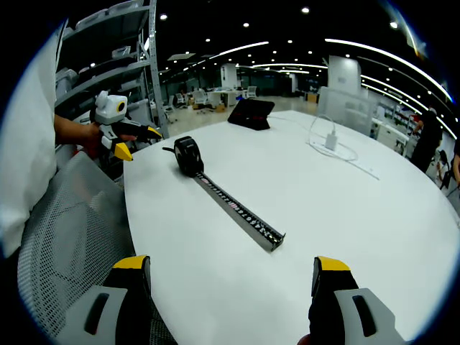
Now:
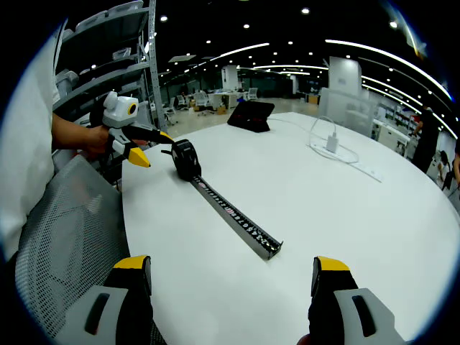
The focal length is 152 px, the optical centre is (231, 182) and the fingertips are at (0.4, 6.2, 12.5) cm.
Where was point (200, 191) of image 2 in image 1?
[203, 187]
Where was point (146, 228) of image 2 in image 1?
[148, 224]
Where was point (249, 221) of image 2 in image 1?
[252, 215]
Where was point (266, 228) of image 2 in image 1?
[268, 222]
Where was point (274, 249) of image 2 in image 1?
[277, 241]
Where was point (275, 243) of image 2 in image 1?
[278, 235]
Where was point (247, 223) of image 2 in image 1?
[250, 216]
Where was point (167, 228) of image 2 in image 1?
[170, 222]
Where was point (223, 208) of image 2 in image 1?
[226, 202]
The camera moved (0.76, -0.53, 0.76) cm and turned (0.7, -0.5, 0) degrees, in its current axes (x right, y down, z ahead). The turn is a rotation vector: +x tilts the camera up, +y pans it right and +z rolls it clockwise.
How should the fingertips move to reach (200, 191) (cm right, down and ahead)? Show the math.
Same point in image 1: (203, 187)
Lens distortion: small
Corrected for the turn = (203, 187) rotated by (-0.7, 0.5, 0) degrees = (204, 189)
Parallax in x = 204 - 200 = 4 px, too small to triangulate
Depth ≈ 30.5 cm
Right of the camera ≈ -6.5 cm
Down from the camera ≈ 1.8 cm
Offset = (right, down, depth) - fingertips = (-6.5, 1.8, 30.5) - (0.4, 6.2, 12.5) = (-6.9, -4.4, 18.0) cm
Between the fingers? no
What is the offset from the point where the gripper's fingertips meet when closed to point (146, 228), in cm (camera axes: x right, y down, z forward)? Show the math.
Same point in image 1: (148, 224)
Lens distortion: too large to triangulate
Depth ≈ 23.1 cm
Right of the camera ≈ -15.2 cm
Down from the camera ≈ 8.1 cm
Offset = (right, down, depth) - fingertips = (-15.2, 8.1, 23.1) - (0.4, 6.2, 12.5) = (-15.6, 1.9, 10.6) cm
Between the fingers? no
